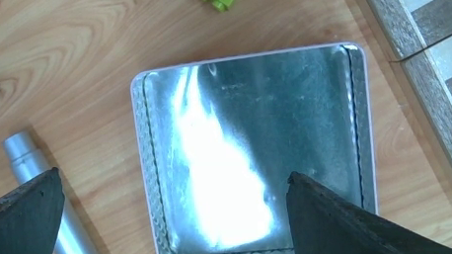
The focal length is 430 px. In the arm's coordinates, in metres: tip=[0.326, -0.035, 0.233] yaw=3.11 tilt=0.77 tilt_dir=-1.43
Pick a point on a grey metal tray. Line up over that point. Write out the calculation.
Grey metal tray: pixel (248, 119)
Going straight down, the gripper lands at: (216, 118)
Gap right in the image ≈ 0.026 m
Gap up in the image ≈ 0.001 m
Image right, in the arm's axes = (cos(yaw), sin(yaw)) = (cos(3.11), sin(3.11)) = (-1.000, 0.032)
Image up, in the arm's axes = (-sin(yaw), cos(yaw)) = (-0.032, -1.000)
Move = gap right × image right + gap up × image up = 0.026 × (-1.000, 0.032) + 0.001 × (-0.032, -1.000) = (-0.026, 0.000) m
New position = tip + move = (0.326, -0.035) + (-0.026, 0.000) = (0.300, -0.035) m
Distance to move = √((-0.026)² + 0.000²) = 0.026 m
Lined up to begin with (within 0.02 m)? 0.026 ≥ 0.02, so no
